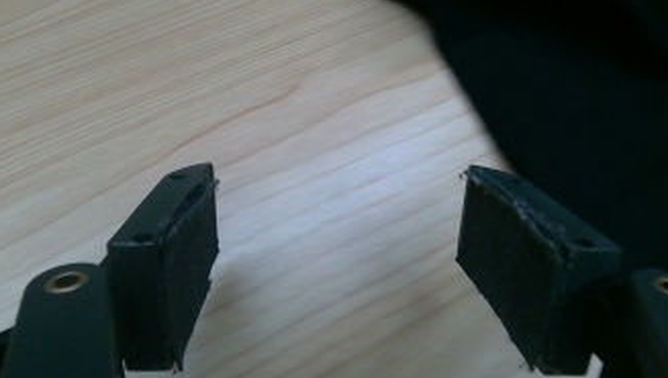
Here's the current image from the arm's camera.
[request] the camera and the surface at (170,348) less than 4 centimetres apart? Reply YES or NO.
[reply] NO
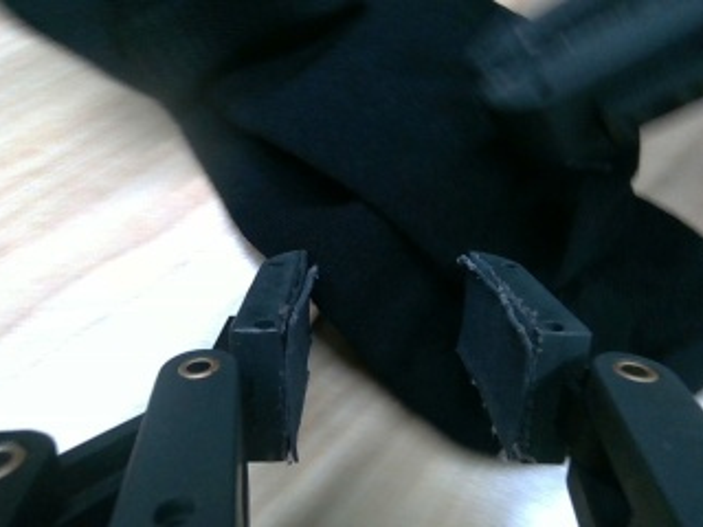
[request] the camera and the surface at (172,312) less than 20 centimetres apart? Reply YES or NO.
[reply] YES
